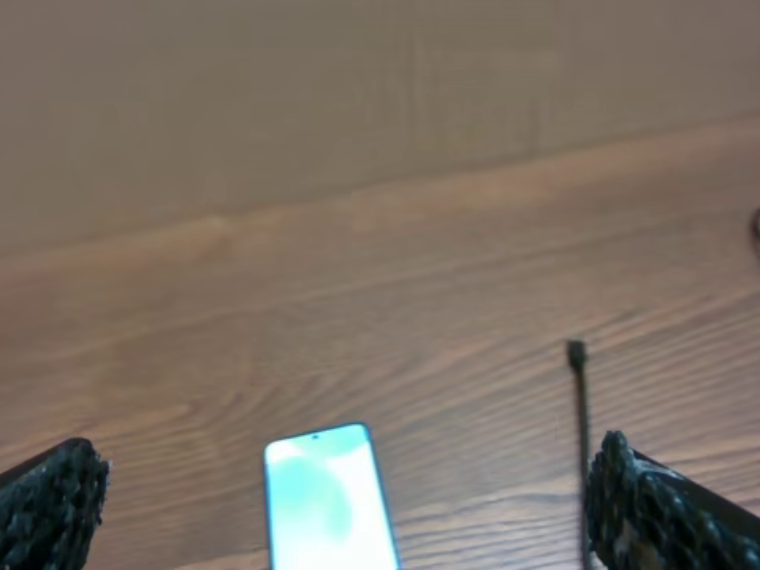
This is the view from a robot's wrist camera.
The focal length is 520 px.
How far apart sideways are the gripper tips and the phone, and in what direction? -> 15 millimetres left.
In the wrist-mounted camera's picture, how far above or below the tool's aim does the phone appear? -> 200 millimetres down.
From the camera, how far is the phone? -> Roughly 320 millimetres.
